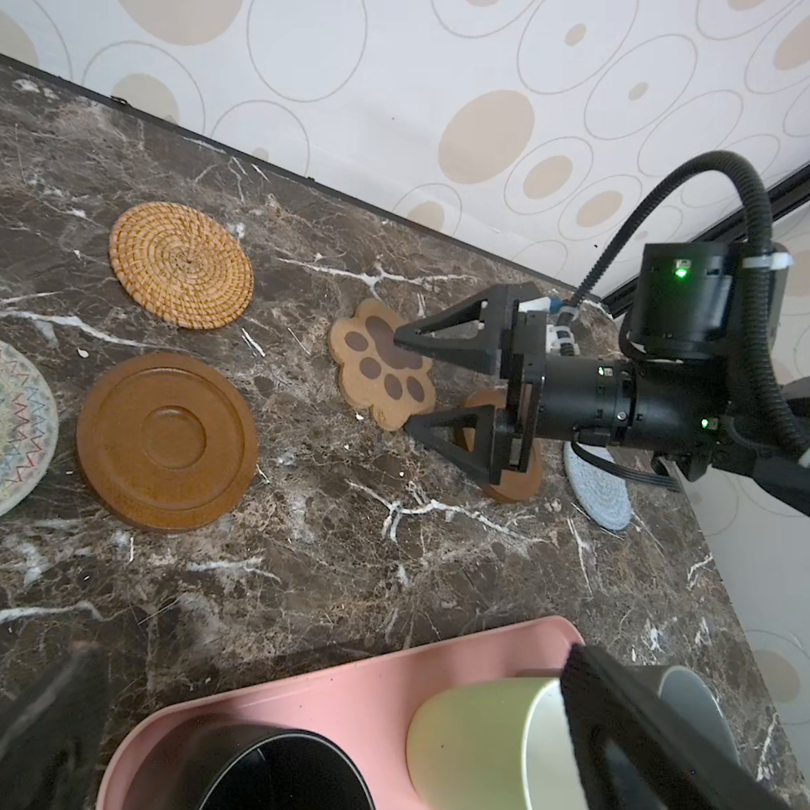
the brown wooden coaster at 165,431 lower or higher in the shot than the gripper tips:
higher
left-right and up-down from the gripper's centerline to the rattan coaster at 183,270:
left by 4.3 inches; up by 0.9 inches
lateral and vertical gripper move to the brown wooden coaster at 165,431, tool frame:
left by 4.1 inches; down by 2.0 inches
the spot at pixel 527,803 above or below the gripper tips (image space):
below
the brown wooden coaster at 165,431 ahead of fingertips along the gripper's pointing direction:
7.7 inches
